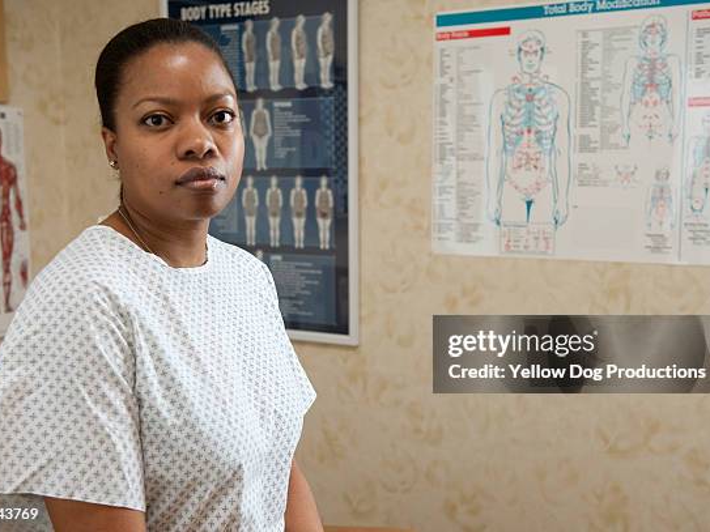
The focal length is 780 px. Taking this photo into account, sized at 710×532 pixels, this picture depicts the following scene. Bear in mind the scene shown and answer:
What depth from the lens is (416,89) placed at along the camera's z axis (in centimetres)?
240

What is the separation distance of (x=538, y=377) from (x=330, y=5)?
132 cm

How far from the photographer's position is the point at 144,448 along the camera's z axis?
1015 mm

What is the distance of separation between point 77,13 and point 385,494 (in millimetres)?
2079

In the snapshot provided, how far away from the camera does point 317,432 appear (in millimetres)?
2659

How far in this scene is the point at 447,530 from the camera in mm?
2476

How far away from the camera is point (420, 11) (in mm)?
2362

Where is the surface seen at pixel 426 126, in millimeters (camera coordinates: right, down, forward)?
(220, -429, 2395)

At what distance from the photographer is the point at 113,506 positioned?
3.19 ft

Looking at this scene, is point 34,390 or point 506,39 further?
point 506,39

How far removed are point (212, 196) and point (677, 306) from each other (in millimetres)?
1516

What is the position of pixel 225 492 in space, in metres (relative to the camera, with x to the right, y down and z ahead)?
(-0.18, 0.32, 1.09)

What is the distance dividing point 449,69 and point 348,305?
810mm

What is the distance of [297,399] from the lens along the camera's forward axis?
129 centimetres

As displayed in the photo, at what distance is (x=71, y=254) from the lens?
3.47 ft

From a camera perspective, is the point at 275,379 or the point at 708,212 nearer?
the point at 275,379

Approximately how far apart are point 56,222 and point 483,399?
176 cm

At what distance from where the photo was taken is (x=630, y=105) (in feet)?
7.04

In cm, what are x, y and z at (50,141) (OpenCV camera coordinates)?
(-116, -47, 298)

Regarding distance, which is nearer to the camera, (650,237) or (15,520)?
(15,520)

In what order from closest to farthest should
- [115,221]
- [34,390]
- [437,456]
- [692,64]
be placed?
1. [34,390]
2. [115,221]
3. [692,64]
4. [437,456]

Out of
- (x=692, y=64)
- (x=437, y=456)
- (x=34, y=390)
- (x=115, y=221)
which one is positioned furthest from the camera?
(x=437, y=456)

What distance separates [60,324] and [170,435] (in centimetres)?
20
